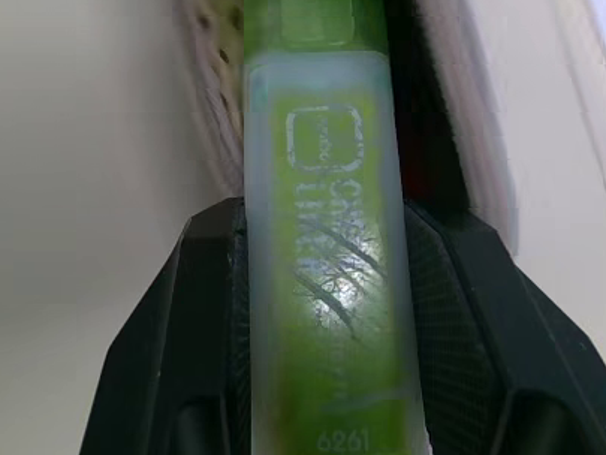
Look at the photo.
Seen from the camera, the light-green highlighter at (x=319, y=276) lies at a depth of 0.08 m.
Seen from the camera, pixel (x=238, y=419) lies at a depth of 0.06 m.
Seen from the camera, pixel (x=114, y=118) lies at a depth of 0.12 m.
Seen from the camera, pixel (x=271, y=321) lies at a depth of 0.08 m.
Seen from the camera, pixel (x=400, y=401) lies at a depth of 0.08 m.
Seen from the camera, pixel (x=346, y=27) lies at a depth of 0.09 m.
